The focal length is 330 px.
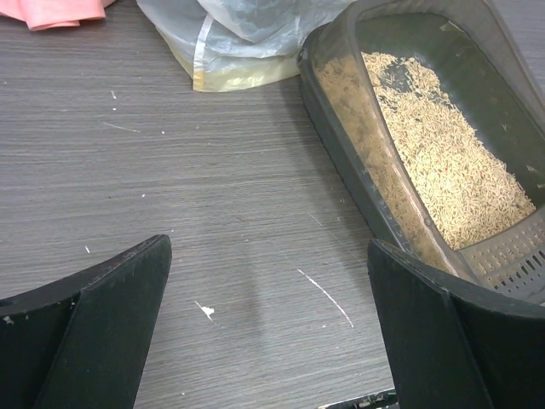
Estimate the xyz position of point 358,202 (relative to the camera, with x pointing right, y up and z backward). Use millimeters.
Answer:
(90, 4, -351)

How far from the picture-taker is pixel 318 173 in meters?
0.377

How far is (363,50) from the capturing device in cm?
42.2

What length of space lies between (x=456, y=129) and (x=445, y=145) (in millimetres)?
41

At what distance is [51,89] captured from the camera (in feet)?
1.107

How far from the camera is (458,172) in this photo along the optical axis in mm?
404

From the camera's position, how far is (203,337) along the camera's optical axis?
0.295 meters

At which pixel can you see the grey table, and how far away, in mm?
[214,196], 340 mm

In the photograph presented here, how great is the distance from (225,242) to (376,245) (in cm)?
21.1

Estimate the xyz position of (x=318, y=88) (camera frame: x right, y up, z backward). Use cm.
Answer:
(4.7, 11.9, -33.7)

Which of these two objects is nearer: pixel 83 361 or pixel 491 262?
pixel 83 361

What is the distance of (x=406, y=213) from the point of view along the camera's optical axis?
0.295 meters

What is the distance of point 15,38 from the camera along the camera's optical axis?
0.346m

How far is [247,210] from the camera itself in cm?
34.4

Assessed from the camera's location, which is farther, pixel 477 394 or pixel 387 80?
pixel 387 80

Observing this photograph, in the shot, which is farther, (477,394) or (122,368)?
(122,368)

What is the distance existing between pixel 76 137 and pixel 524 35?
2.278 feet

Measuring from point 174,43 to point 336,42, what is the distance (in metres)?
0.171
